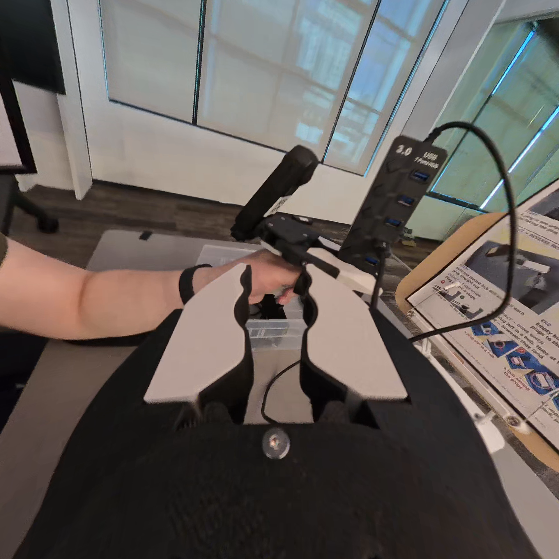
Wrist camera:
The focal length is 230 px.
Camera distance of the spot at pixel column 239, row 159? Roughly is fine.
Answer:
2.6 m
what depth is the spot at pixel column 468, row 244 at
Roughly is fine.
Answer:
0.4 m
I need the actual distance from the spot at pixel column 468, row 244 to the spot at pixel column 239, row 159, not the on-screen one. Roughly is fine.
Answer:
2.7 m
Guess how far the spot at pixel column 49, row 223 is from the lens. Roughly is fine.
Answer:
1.6 m
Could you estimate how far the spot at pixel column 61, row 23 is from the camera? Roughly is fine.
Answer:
1.6 m
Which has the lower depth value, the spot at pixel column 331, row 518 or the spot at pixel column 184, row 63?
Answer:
The spot at pixel column 331, row 518
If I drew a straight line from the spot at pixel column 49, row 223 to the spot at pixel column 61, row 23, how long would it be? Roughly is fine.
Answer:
1.4 m
